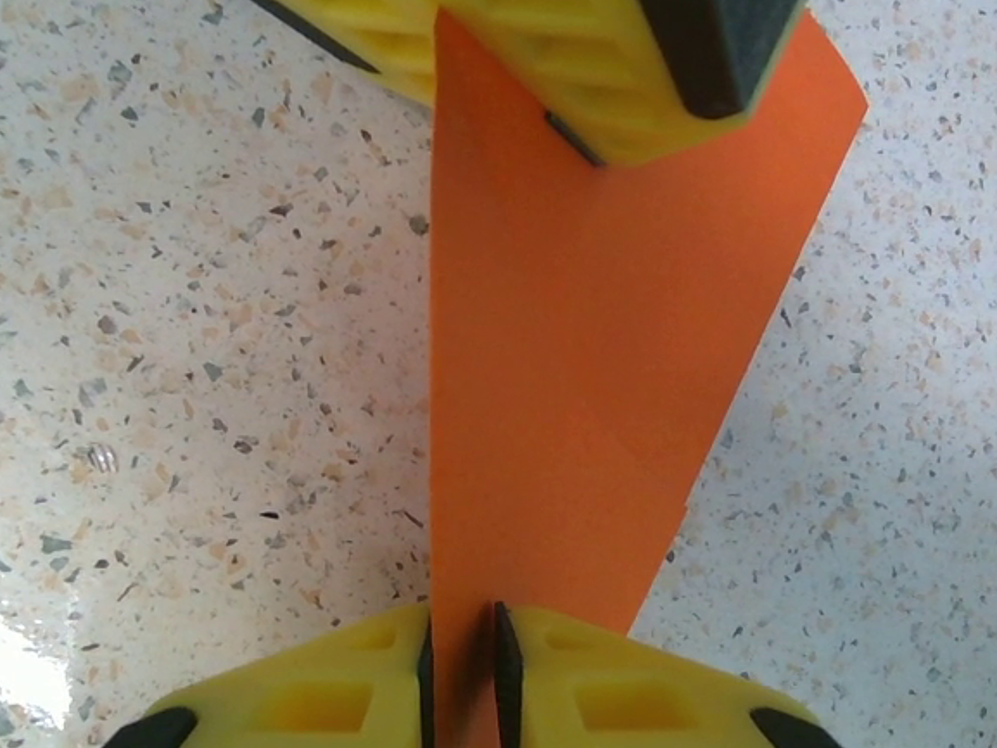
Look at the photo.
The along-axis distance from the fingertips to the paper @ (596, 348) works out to 0.037 m.
